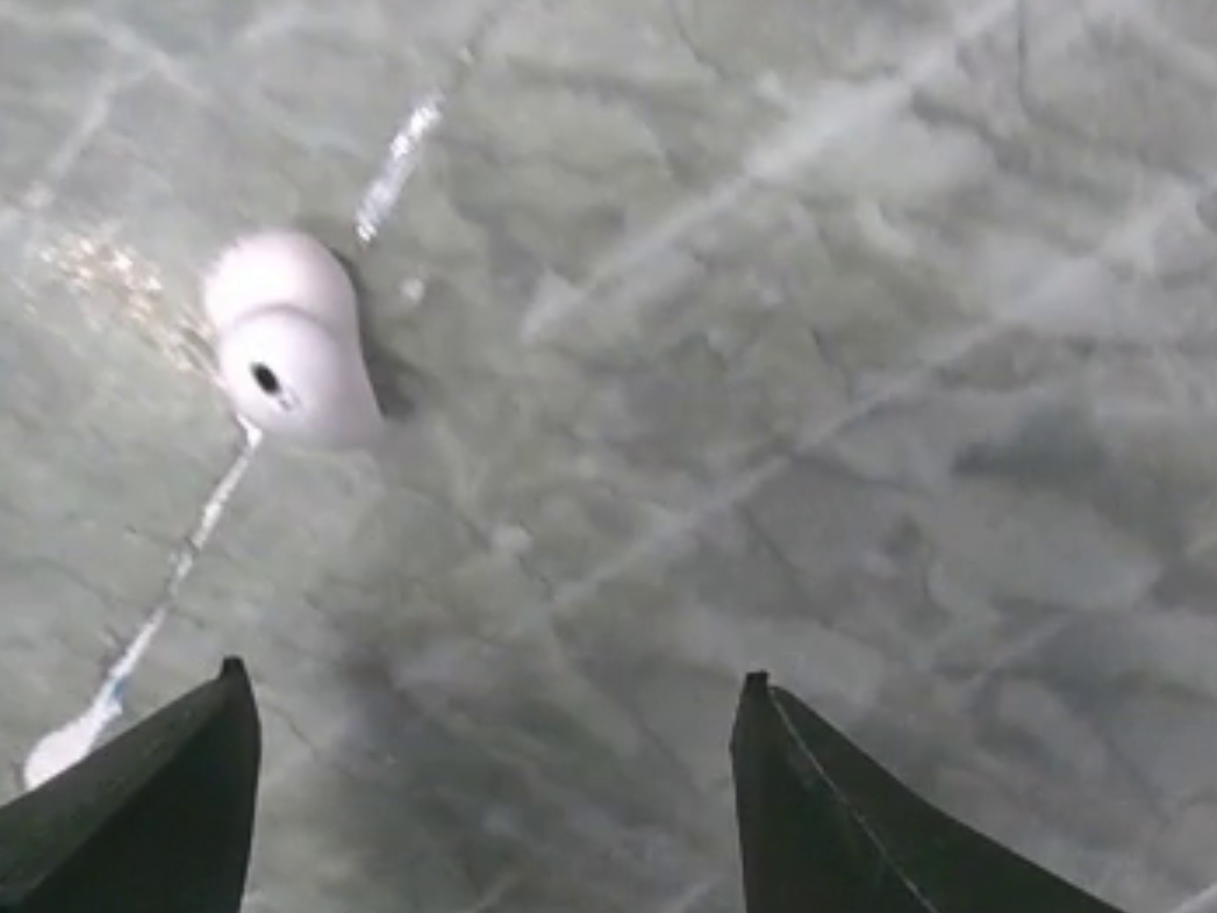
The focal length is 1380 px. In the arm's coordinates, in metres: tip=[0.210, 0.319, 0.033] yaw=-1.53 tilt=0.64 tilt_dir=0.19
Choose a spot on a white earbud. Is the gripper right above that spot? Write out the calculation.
White earbud: pixel (277, 290)
Where the gripper would land: (514, 657)
Offset right in the picture ≈ -0.023 m
Offset up in the picture ≈ 0.046 m
Picture right, in the arm's axes = (cos(yaw), sin(yaw)) = (cos(-1.53), sin(-1.53)) = (0.041, -0.999)
Picture up, in the arm's axes = (-sin(yaw), cos(yaw)) = (0.999, 0.041)
Move = offset right × picture right + offset up × picture up = -0.023 × (0.041, -0.999) + 0.046 × (0.999, 0.041) = (0.045, 0.025) m
New position = tip + move = (0.210, 0.319) + (0.045, 0.025) = (0.255, 0.344) m
Length of the move = √(0.045² + 0.025²) = 0.051 m
Lined up (within 0.02 m)? 0.051 ≥ 0.02, so no
